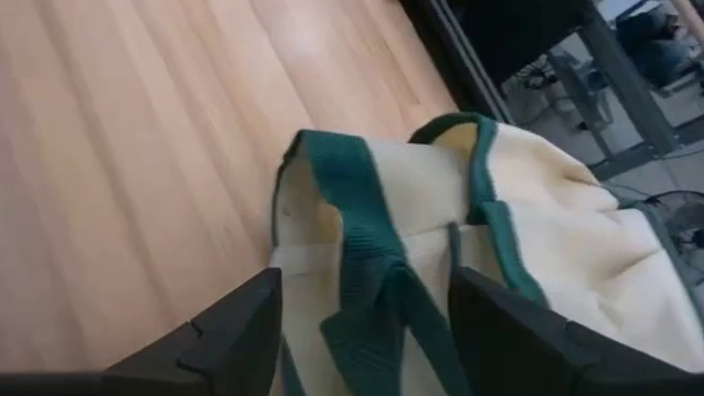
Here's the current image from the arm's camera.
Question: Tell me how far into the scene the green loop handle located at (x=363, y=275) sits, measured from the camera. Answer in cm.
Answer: 11.8

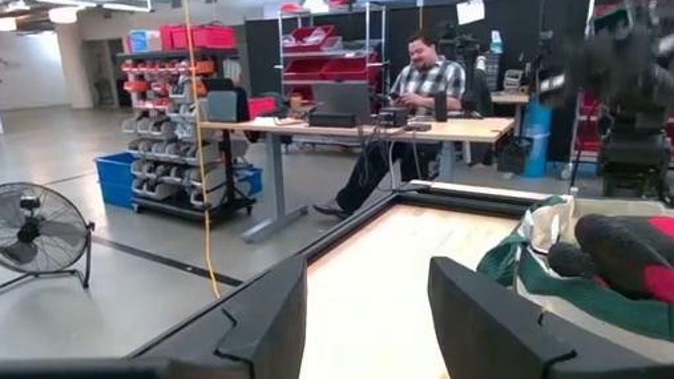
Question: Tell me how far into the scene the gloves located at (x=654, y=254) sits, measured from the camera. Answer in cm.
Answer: 19.0

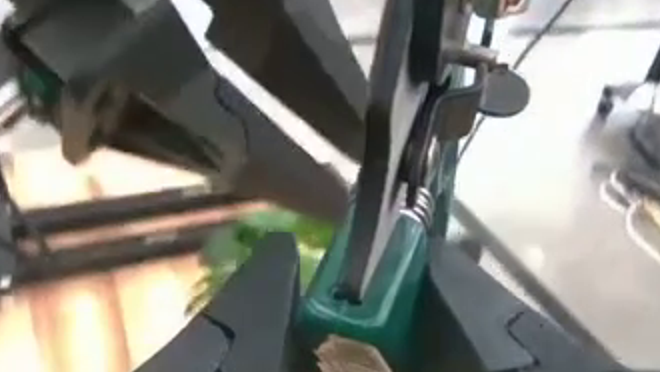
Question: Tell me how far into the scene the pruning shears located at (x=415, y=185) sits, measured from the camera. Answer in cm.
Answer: 9.3

